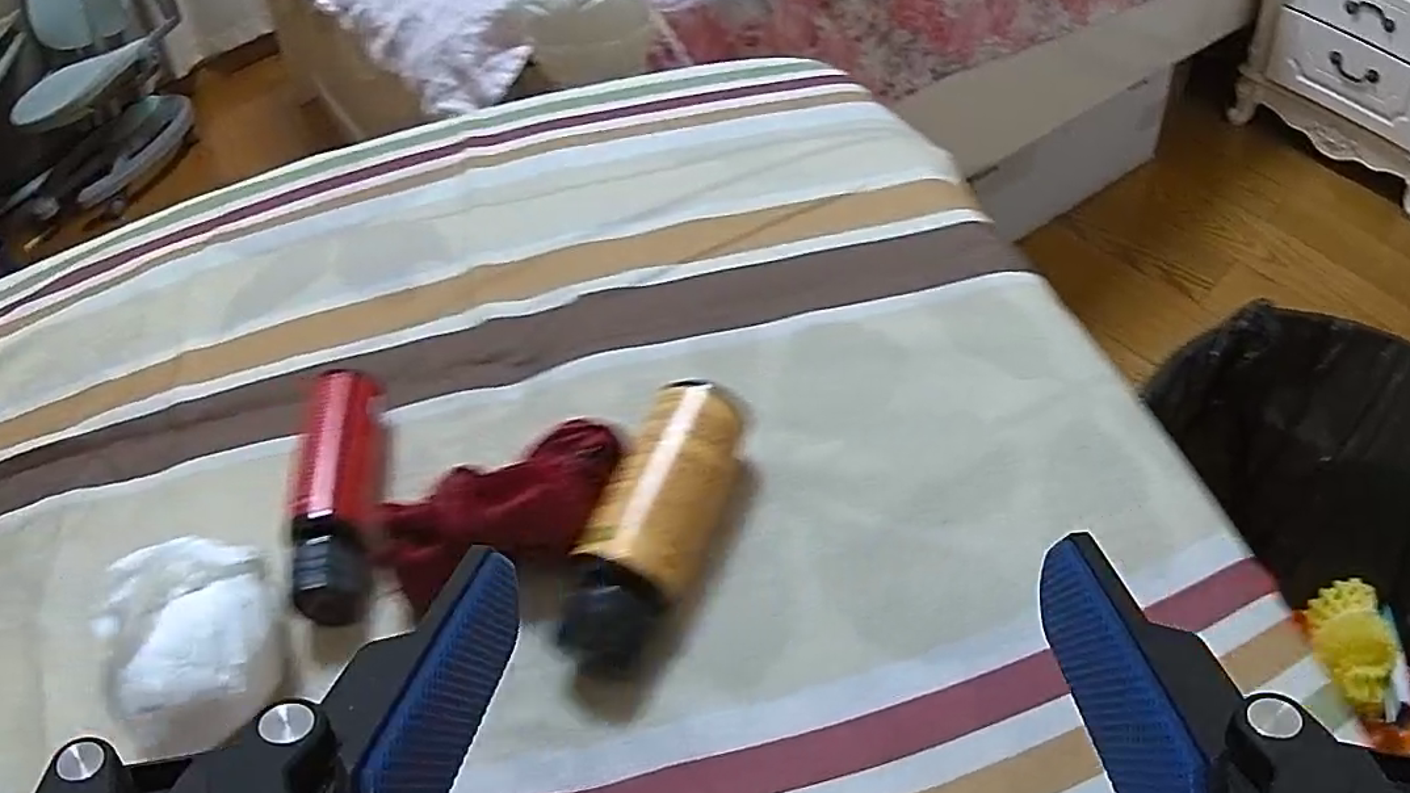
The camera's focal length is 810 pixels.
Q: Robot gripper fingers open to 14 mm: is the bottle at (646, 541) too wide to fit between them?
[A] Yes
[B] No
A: A
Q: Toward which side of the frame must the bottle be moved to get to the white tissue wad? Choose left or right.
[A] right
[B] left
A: B
